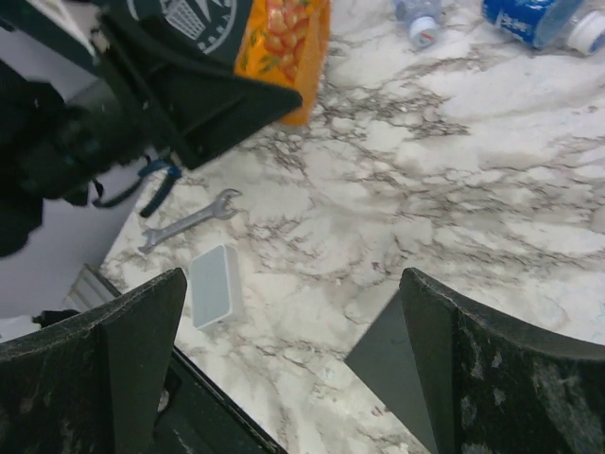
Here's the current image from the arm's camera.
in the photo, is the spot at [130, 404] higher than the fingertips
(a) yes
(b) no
b
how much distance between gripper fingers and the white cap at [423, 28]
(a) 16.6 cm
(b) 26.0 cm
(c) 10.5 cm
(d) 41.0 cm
d
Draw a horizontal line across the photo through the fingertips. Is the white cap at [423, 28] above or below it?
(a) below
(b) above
b
